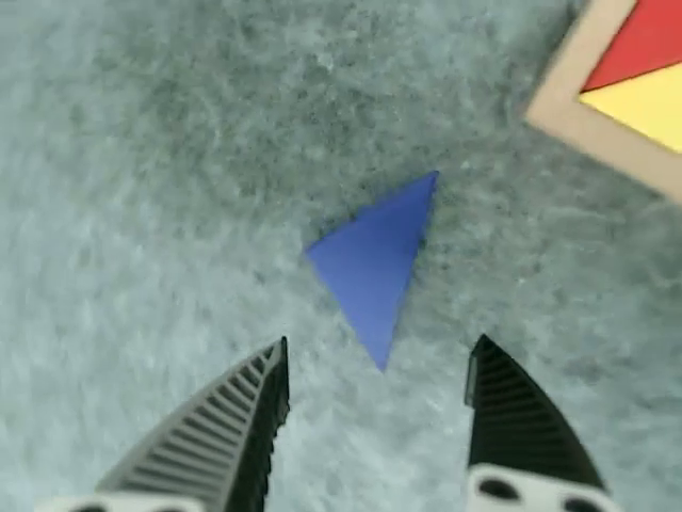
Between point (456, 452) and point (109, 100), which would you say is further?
point (456, 452)

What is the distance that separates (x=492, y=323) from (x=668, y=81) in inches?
3.41

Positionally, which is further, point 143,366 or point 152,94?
point 143,366

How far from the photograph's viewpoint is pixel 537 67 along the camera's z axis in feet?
0.455

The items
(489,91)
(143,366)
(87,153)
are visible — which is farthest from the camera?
(143,366)

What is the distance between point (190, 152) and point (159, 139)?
0.036 ft

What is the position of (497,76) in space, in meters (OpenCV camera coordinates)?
(0.046, -0.053, 0.140)

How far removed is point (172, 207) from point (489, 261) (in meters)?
0.109

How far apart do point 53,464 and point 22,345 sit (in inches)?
2.37

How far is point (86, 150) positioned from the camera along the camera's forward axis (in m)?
0.165

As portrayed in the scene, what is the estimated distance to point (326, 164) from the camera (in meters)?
0.155

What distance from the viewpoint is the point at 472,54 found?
5.49 inches

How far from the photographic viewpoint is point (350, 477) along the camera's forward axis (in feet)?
0.641

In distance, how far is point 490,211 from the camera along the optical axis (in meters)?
0.153

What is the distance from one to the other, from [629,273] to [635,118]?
1.95 inches

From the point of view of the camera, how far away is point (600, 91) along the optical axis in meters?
0.132

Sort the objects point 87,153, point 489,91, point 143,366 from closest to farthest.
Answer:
point 489,91
point 87,153
point 143,366

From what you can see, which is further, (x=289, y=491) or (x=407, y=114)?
(x=289, y=491)

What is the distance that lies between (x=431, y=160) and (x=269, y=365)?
8.2 centimetres

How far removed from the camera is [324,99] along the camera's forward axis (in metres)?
0.148

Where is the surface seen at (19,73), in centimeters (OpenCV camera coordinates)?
(-10.6, -6.1, 15.9)

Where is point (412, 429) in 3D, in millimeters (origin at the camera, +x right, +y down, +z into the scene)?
(28, 65, 183)

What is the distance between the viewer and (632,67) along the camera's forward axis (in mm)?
129
